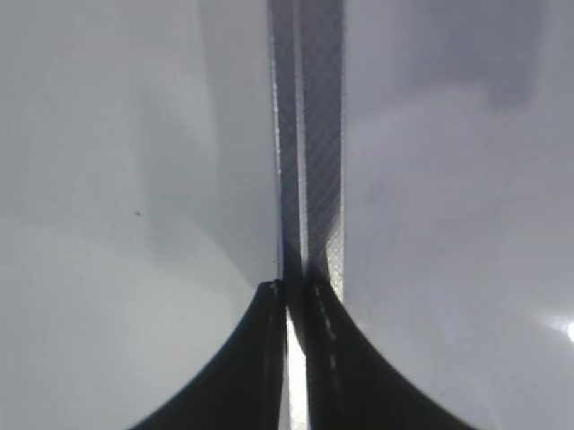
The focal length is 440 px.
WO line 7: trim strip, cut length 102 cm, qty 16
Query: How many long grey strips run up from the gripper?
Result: One
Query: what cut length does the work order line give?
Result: 102 cm
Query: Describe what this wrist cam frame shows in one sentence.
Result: A blurry close-up of a long grey strip running vertically over a pale grey-white surface, with the dark gripper fingers at the bottom of the frame.
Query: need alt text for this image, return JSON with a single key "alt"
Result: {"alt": "Black gripper fingers over a long grey strip on a pale, smooth surface"}
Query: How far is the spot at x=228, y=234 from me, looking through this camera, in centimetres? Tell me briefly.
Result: Depth: 11.1 centimeters.
